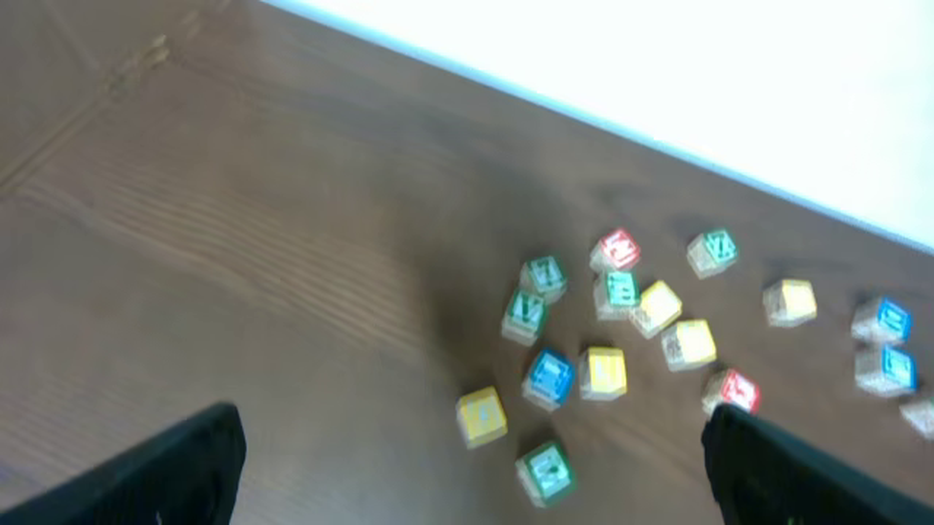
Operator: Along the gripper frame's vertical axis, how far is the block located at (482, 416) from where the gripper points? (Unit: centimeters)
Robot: The up/down offset of the block located at (482, 416) from the tool axis, in the end effector's frame, is 19.2 cm down.
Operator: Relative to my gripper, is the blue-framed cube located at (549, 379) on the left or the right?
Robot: With the gripper as reference, the blue-framed cube located at (549, 379) sits to the right.
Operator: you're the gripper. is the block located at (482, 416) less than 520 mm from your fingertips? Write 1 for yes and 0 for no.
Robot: 1
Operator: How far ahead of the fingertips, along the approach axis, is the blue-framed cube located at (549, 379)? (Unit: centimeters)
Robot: The axial distance from the jaws to the blue-framed cube located at (549, 379) is 22.9 cm.
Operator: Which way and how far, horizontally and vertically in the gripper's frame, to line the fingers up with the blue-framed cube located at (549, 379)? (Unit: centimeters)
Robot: The in-plane displacement from the gripper axis to the blue-framed cube located at (549, 379) amounts to 6.3 cm right and 17.9 cm down.
